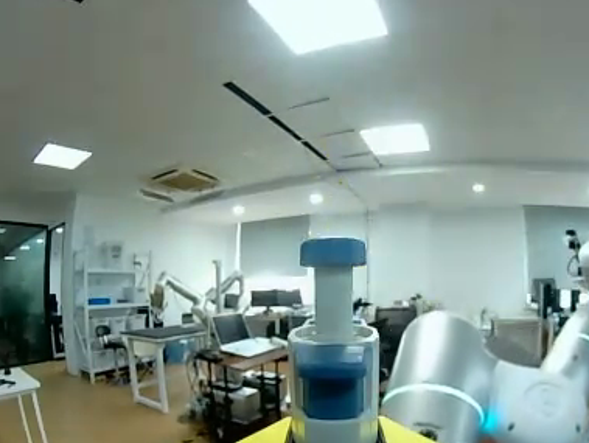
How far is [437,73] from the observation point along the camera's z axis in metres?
2.031

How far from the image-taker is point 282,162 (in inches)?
152.50

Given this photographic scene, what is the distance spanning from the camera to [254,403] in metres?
2.415

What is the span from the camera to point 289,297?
5736mm

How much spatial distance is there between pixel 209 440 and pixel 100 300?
9.069ft

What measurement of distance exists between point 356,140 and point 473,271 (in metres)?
2.900

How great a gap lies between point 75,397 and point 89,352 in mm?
794

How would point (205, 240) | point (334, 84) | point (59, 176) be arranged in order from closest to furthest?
point (334, 84) → point (59, 176) → point (205, 240)

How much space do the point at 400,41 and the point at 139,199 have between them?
4.607 m

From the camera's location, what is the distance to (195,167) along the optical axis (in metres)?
3.891

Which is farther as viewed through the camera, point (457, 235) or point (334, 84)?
point (457, 235)

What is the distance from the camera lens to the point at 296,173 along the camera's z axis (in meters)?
4.260

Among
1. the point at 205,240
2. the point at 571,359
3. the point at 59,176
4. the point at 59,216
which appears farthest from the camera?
the point at 205,240

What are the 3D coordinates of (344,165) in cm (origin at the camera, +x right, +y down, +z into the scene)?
(58.4, -69.0, 394.9)

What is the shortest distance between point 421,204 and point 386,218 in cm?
63.6

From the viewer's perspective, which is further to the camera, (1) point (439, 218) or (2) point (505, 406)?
(1) point (439, 218)

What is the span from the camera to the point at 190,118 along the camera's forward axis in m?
2.754

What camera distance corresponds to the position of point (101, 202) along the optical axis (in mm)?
4473

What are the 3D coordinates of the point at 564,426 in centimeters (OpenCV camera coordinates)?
(22.2, 15.6, 16.2)

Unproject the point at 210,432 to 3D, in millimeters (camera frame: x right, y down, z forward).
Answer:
(-728, 1636, 2187)

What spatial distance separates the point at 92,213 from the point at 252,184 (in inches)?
97.58

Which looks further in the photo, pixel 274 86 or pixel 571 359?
pixel 274 86

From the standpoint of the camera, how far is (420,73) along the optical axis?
2072mm
